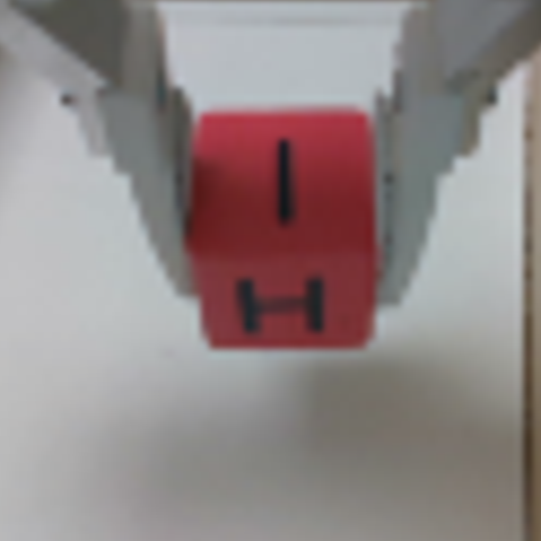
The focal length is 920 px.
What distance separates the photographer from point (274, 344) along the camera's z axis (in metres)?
0.233

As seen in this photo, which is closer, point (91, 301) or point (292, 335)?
point (292, 335)

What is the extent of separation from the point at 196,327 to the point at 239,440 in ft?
0.127

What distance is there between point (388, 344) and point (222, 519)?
0.064 m

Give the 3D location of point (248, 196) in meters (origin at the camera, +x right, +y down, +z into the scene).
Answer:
(-0.005, -0.016, 0.201)

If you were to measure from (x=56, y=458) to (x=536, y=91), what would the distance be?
6.80 inches

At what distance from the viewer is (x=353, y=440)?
9.16 inches

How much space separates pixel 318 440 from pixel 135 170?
0.304 ft

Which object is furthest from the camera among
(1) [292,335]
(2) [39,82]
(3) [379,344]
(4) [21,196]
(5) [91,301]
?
(2) [39,82]

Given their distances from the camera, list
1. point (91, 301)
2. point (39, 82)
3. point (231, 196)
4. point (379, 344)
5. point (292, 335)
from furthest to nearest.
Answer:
point (39, 82) > point (91, 301) > point (379, 344) > point (292, 335) > point (231, 196)

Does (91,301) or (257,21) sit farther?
(257,21)

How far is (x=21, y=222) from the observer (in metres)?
0.294

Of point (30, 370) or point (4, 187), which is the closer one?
point (30, 370)

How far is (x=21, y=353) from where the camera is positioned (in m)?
0.264

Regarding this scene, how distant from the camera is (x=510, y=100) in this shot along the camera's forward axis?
29.9 centimetres

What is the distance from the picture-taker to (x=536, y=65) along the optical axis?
280mm

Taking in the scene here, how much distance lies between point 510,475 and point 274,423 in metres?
0.060

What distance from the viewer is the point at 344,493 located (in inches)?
8.83

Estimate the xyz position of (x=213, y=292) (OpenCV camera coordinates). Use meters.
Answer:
(-0.013, 0.005, 0.210)

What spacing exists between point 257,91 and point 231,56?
22mm

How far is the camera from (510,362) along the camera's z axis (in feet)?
0.787

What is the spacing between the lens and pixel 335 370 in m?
0.246

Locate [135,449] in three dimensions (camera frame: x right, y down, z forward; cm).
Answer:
(-3.5, 4.6, 24.0)
